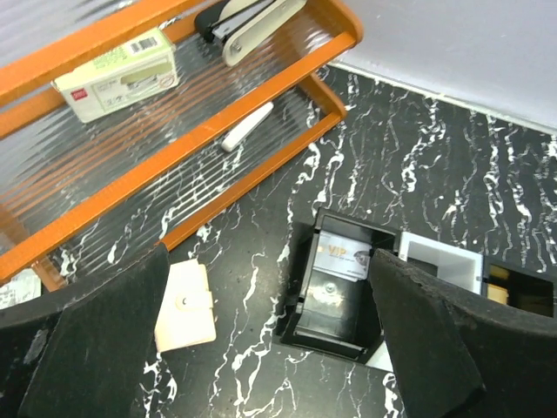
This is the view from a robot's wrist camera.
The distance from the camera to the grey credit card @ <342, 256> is 50.7 cm.
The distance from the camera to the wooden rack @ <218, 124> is 36.9 cm.
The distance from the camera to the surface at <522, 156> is 62.5 cm.
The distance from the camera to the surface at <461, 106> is 63.5 cm.
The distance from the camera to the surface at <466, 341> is 7.5 cm.
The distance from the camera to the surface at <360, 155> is 57.2 cm.
